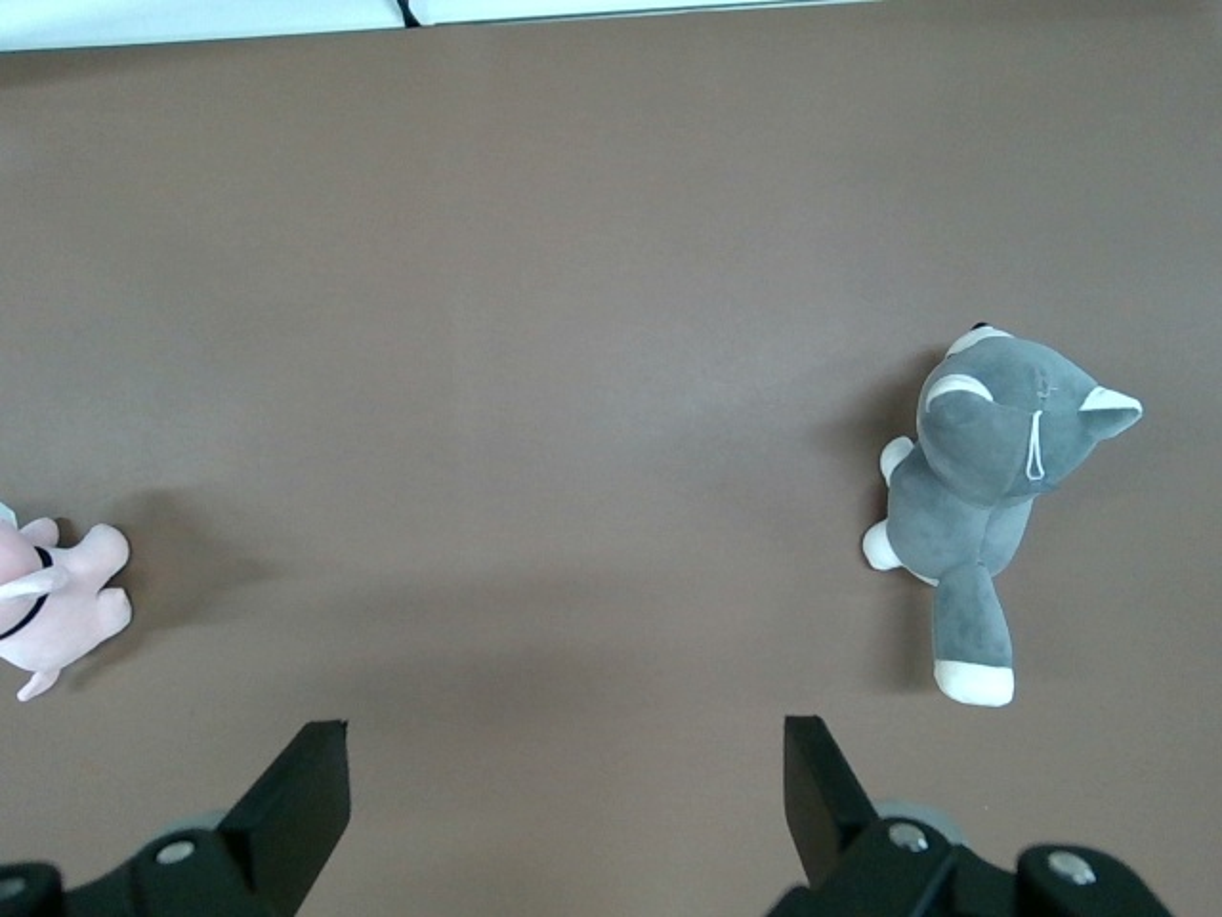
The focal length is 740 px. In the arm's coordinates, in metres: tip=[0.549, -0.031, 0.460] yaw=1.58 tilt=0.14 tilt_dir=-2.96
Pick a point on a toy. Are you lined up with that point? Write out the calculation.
Toy: at (1012, 415)
Going straight down, the gripper lands at: (611, 541)
Offset right in the image ≈ 0.265 m
Offset up in the image ≈ 0.091 m
Image right, in the arm's axes = (cos(yaw), sin(yaw)) = (cos(1.58), sin(1.58)) = (-0.009, 1.000)
Image up, in the arm's axes = (-sin(yaw), cos(yaw)) = (-1.000, -0.009)
Move = offset right · image right + offset up · image up = 0.265 · (-0.009, 1.000) + 0.091 · (-1.000, -0.009) = (-0.093, 0.264) m
Target = tip + move = (0.549, -0.031) + (-0.093, 0.264) = (0.456, 0.233) m
Length of the move = √((-0.093)² + 0.264²) = 0.280 m
Lined up (within 0.02 m)? 0.280 ≥ 0.02, so no
